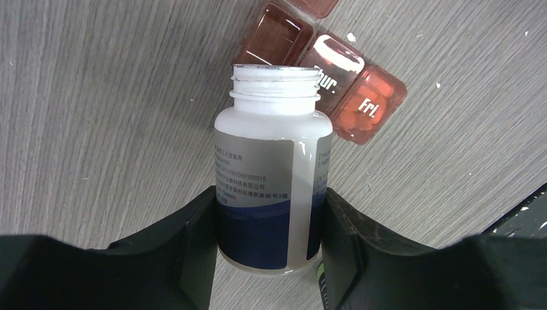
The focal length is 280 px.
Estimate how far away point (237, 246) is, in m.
0.115
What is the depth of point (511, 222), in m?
0.226
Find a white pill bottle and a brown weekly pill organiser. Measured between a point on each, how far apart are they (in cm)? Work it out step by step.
White pill bottle: at (271, 161), depth ≈ 10.0 cm
Brown weekly pill organiser: at (303, 48), depth ≈ 13.3 cm
Gap in the image plane ≈ 5.5 cm
Depth gap = 13.3 - 10.0 = 3.3 cm
Total distance = √(gap in the image plane² + depth gap²) = √(5.5² + 3.3²) = 6.4 cm
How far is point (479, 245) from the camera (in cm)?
3.3
